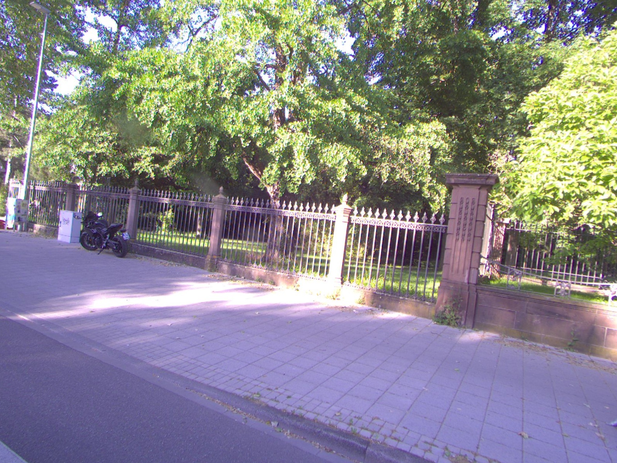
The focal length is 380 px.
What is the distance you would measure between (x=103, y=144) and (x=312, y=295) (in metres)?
12.6

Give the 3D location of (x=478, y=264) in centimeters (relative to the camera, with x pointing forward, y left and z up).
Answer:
(700, -308, -57)

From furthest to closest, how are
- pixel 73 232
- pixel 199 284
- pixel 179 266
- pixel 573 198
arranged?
pixel 73 232 → pixel 179 266 → pixel 199 284 → pixel 573 198

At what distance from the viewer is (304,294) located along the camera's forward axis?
8489 mm

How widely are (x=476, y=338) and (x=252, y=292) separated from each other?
14.4ft

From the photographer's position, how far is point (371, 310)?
24.9ft

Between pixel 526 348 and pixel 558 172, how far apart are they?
265 centimetres

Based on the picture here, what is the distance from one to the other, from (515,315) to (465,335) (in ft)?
3.40

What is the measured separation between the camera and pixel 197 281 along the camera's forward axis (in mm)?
8636

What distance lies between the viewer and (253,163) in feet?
43.0

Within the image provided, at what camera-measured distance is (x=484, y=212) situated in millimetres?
6981

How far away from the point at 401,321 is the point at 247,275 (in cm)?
421

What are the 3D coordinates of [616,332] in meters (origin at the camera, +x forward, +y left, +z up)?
(6.03, -4.80, -1.52)

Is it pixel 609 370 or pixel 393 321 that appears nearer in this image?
pixel 609 370

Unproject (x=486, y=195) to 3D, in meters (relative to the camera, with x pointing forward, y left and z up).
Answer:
(6.98, -3.21, 0.63)

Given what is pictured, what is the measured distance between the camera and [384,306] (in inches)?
308

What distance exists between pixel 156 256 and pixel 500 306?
9231 mm

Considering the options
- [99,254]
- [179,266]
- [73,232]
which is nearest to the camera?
[179,266]

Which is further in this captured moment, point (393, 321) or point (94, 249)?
point (94, 249)

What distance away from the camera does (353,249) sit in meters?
8.37

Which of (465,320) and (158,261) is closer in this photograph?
(465,320)

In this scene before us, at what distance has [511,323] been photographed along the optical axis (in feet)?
22.0

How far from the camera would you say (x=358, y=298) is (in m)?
8.14
